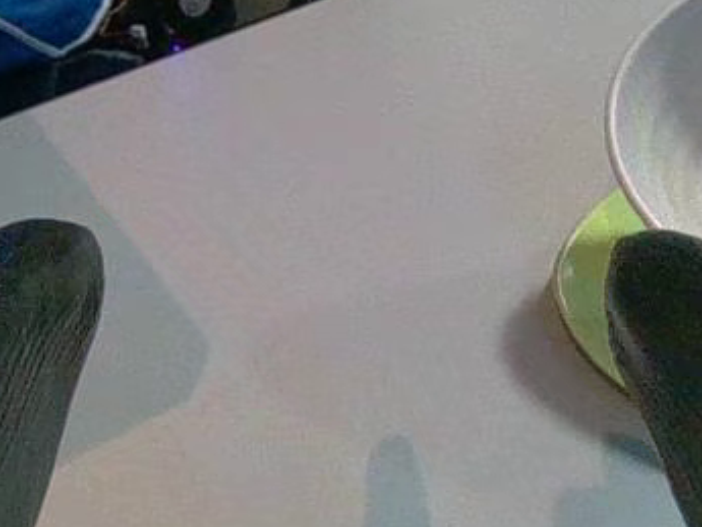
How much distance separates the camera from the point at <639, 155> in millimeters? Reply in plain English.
In camera coordinates, the point at <639, 155> has a depth of 294 mm.
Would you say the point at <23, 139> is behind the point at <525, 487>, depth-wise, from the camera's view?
yep
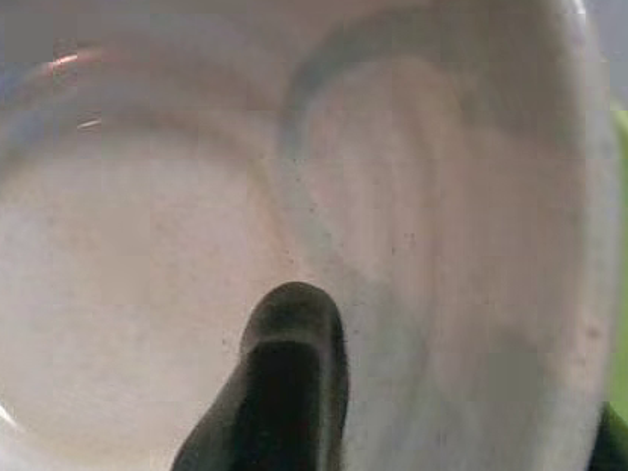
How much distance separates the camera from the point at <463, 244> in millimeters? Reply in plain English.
In camera coordinates, the point at <463, 244> has a depth of 79 mm.
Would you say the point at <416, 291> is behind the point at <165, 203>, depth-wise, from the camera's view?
nope
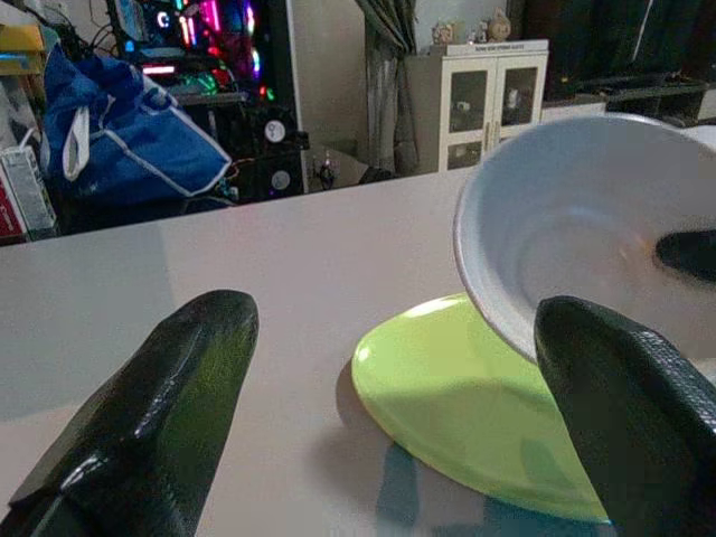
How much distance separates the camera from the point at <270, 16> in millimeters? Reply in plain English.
In camera coordinates, the point at <270, 16> has a depth of 1098 mm.
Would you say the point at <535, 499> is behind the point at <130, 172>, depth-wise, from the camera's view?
nope
